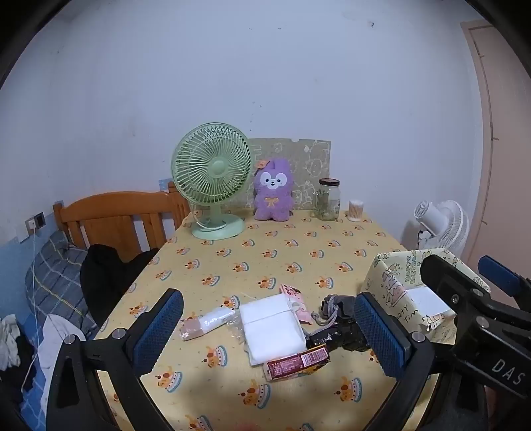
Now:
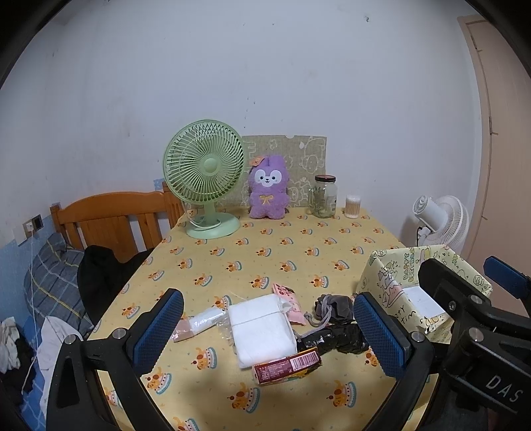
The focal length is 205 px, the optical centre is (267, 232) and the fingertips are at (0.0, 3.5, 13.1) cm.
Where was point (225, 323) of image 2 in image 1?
[235, 322]
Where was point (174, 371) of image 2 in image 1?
[184, 370]
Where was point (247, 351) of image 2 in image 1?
[258, 348]
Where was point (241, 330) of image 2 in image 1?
[252, 329]
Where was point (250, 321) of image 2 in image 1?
[261, 319]
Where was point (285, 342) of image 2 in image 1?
[295, 340]
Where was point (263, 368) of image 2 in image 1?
[275, 364]
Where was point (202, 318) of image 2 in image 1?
[211, 317]
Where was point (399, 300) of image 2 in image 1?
[402, 300]
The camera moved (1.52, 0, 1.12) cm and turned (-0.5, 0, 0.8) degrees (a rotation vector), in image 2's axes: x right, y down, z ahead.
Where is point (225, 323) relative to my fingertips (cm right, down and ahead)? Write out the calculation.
Match in image 1: (235, 322)
Lens distortion: too large to triangulate
Depth by eye ≈ 27.5 cm
Right of the camera ≈ -6.2 cm
Down from the camera ≈ 13.4 cm
Offset = (right, down, depth) - fingertips = (-6.2, 13.4, 27.5) - (0.0, 3.5, 13.1) = (-6.2, 9.9, 14.4) cm
If I closed now, would that point be between the fingertips? no
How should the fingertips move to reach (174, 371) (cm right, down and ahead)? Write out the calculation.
Match in image 1: (184, 370)
Lens distortion: too large to triangulate
Depth by eye ≈ 20.6 cm
Right of the camera ≈ -12.6 cm
Down from the camera ≈ 18.8 cm
Offset = (right, down, depth) - fingertips = (-12.6, 18.8, 20.6) - (0.0, 3.5, 13.1) = (-12.6, 15.3, 7.5) cm
If I closed now, would that point be between the fingertips? no
